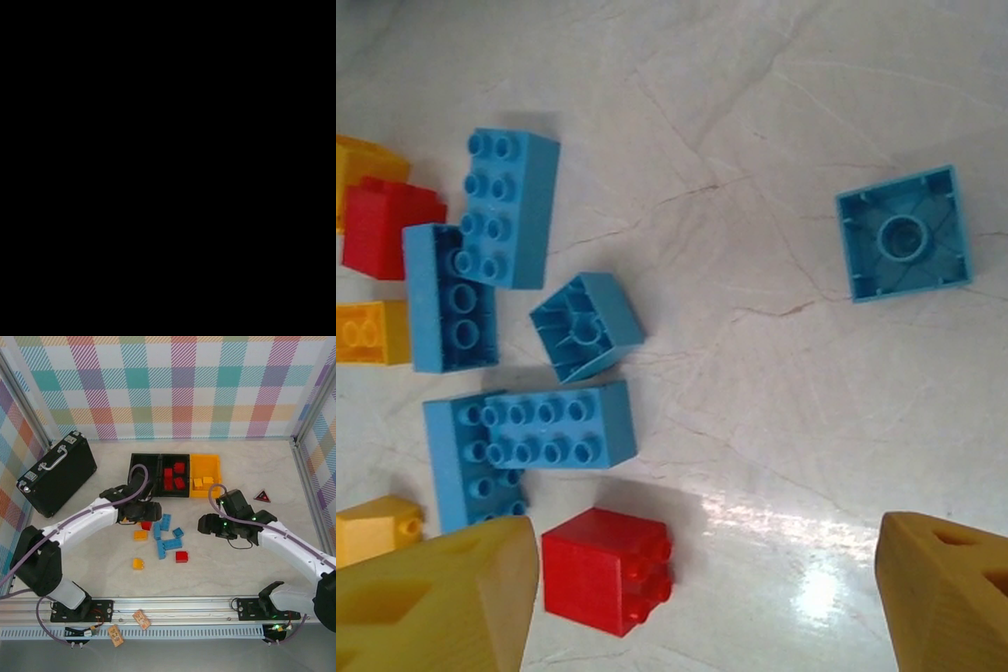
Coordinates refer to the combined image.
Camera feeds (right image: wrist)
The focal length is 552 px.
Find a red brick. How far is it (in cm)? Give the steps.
Position in the image: (607, 569)
Endpoints: (607, 510), (607, 632)
Apparent size = 632 - 510 = 122 px
Real size ~ 4.7 cm
Depth = focal length * real size / apparent size = 552 * 4.7 / 122 = 21.3 cm
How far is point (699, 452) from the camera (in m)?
0.21
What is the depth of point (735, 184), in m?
0.20
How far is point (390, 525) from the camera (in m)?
0.28
